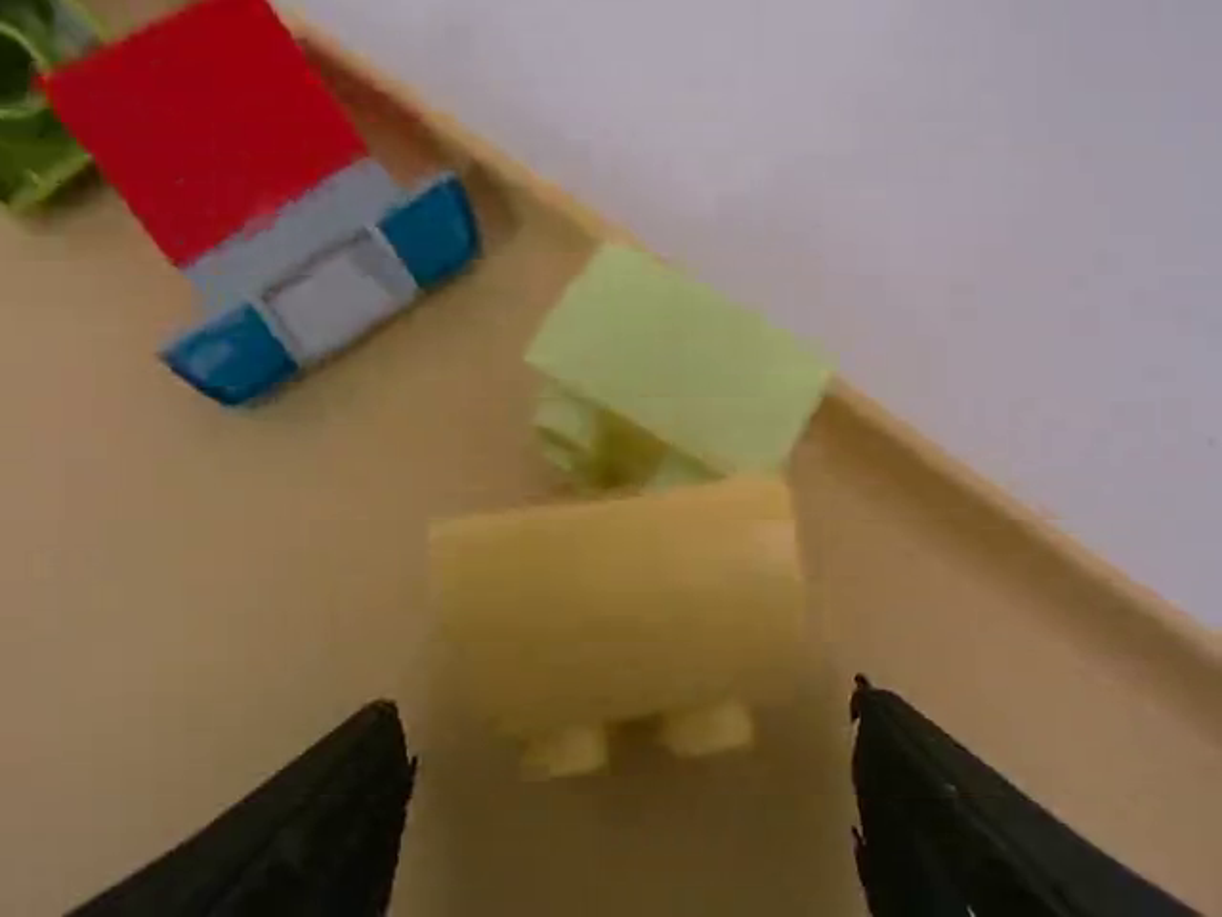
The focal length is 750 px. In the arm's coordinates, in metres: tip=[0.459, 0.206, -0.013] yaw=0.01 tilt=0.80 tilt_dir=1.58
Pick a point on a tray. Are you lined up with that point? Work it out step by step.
Tray: pixel (115, 612)
Where the gripper would land, going straight down: (631, 736)
Error right in the picture ≈ -0.076 m
Error up in the picture ≈ 0.017 m
Picture right, in the arm's axes = (cos(yaw), sin(yaw)) = (cos(0.01), sin(0.01)) = (1.000, 0.010)
Picture up, in the arm's axes = (-sin(yaw), cos(yaw)) = (-0.010, 1.000)
Move = error right · picture right + error up · picture up = -0.076 · (1.000, 0.010) + 0.017 · (-0.010, 1.000) = (-0.076, 0.016) m
New position = tip + move = (0.459, 0.206) + (-0.076, 0.016) = (0.383, 0.222) m
Distance to move = √((-0.076)² + 0.016²) = 0.078 m
Lined up (within 0.02 m)? 0.078 ≥ 0.02, so no
